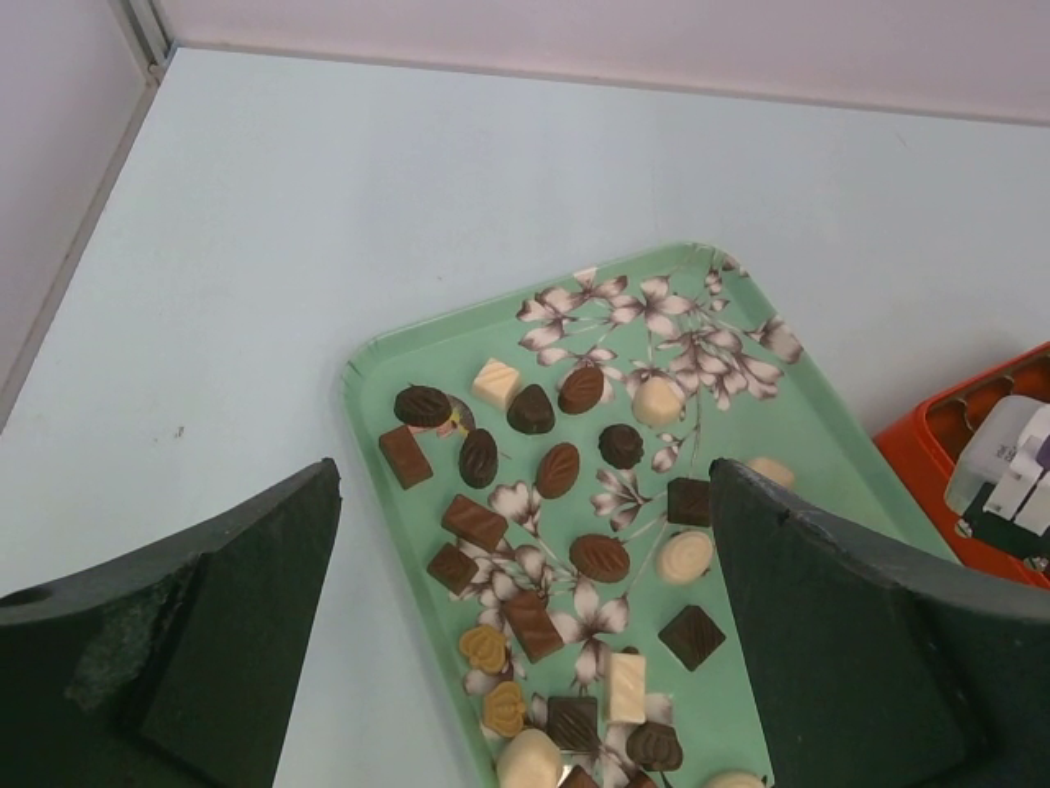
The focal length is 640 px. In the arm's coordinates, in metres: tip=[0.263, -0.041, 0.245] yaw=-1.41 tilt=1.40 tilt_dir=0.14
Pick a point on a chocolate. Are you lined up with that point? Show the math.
Chocolate: at (691, 636)
Going straight down, the gripper lands at: (496, 636)
Offset right in the picture: about 0.109 m
Offset up in the picture: about 0.001 m
Picture right, in the arm's axes = (cos(yaw), sin(yaw)) = (cos(-1.41), sin(-1.41)) = (0.160, -0.987)
Picture up, in the arm's axes = (-sin(yaw), cos(yaw)) = (0.987, 0.160)
Move = offset right * picture right + offset up * picture up = 0.109 * (0.160, -0.987) + 0.001 * (0.987, 0.160) = (0.018, -0.107) m
Target = tip + move = (0.263, -0.041) + (0.018, -0.107) = (0.281, -0.148) m
Distance to move = sqrt(0.018^2 + (-0.107)^2) = 0.109 m
Lined up (within 0.02 m)? 0.109 >= 0.02, so no
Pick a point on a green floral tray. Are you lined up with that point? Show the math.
Green floral tray: at (676, 312)
Going straight down, the gripper lands at: (496, 636)
Offset right in the picture: about 0.129 m
Offset up in the picture: about 0.228 m
Picture right, in the arm's axes = (cos(yaw), sin(yaw)) = (cos(-1.41), sin(-1.41)) = (0.160, -0.987)
Picture up, in the arm's axes = (-sin(yaw), cos(yaw)) = (0.987, 0.160)
Move = offset right * picture right + offset up * picture up = 0.129 * (0.160, -0.987) + 0.228 * (0.987, 0.160) = (0.246, -0.091) m
Target = tip + move = (0.263, -0.041) + (0.246, -0.091) = (0.509, -0.132) m
Distance to move = sqrt(0.246^2 + (-0.091)^2) = 0.262 m
Lined up (within 0.02 m)? 0.262 >= 0.02, so no
